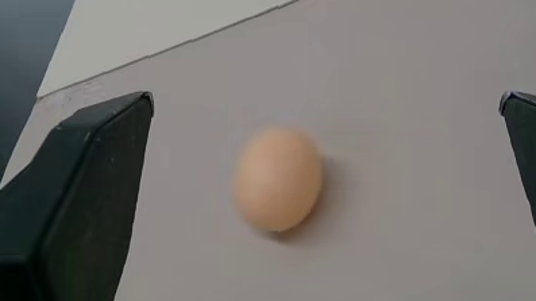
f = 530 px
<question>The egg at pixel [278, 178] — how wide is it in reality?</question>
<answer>~4.7cm</answer>
